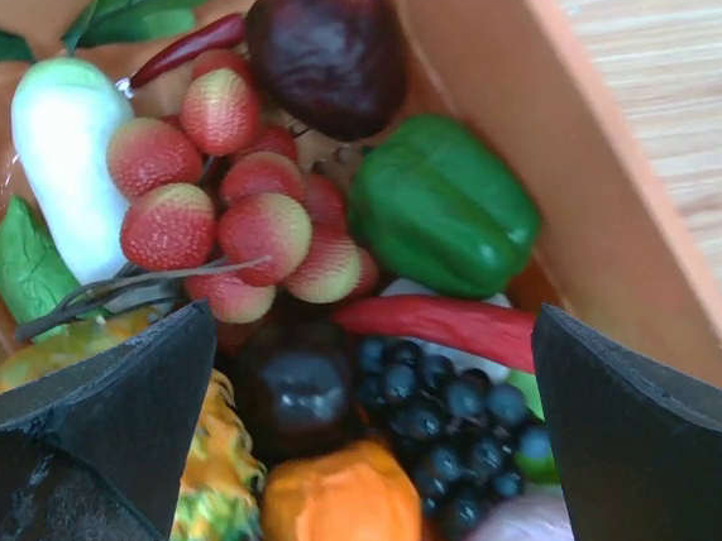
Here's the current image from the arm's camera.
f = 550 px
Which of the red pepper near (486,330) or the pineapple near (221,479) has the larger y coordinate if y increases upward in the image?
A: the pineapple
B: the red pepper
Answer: B
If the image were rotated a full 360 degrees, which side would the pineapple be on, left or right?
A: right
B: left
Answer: B
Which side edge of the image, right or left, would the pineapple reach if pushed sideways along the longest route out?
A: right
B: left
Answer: A
